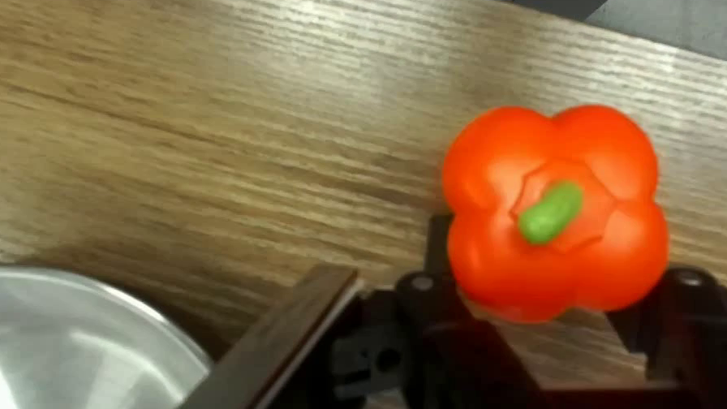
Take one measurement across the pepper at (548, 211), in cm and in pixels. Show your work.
Actual size: about 4.2 cm
Edges: (452, 220), (657, 203)
Apparent size = sqrt((657 - 452)^2 + (220 - 203)^2) = 206 px
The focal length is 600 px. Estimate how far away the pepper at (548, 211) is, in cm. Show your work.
Depth = focal length * actual size / apparent size = 600 * 4.2 / 206 = 12.2 cm
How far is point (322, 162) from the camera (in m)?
0.173
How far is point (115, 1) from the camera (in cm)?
17.1
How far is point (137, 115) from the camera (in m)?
0.172
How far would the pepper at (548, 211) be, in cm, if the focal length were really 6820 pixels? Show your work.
Depth = focal length * actual size / apparent size = 6820 * 4.2 / 206 = 139.0 cm
